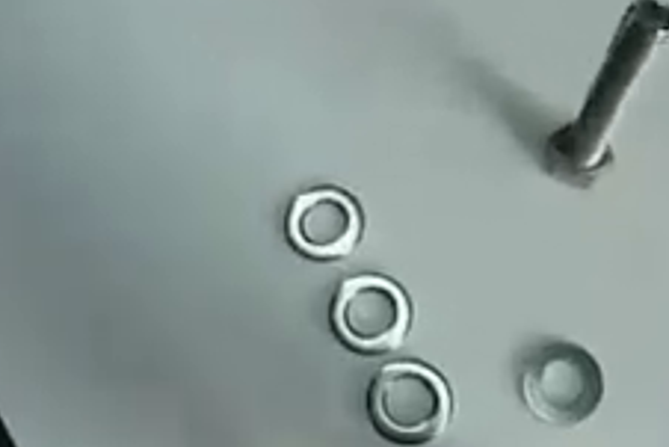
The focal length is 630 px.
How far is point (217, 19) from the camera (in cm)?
17.2
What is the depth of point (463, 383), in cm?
13.5
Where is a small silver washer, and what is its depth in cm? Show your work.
Location: (401, 374)
Edge pixels: (368, 402), (451, 402)
Span in pixels = 451 − 368 = 83 px
Real span ≈ 1.8 cm
Distance from the camera = focal length × real span / span in pixels = 630 × 1.8 / 83 = 13.7 cm
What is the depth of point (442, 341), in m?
0.138
